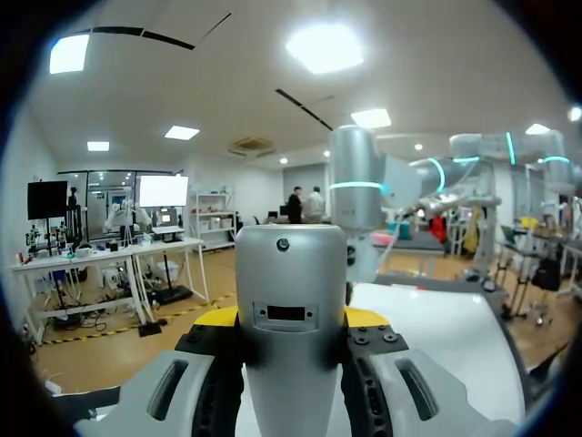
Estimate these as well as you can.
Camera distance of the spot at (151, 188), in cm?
About 167.6 centimeters.
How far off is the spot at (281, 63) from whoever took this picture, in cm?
I'd estimate 153.1 centimeters.
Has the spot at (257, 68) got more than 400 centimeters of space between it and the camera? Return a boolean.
false
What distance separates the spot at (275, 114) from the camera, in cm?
About 277.8 centimeters.
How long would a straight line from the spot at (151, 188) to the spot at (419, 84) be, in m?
Somewhere around 3.432 meters.
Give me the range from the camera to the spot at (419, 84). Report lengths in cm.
About 153.2 centimeters.
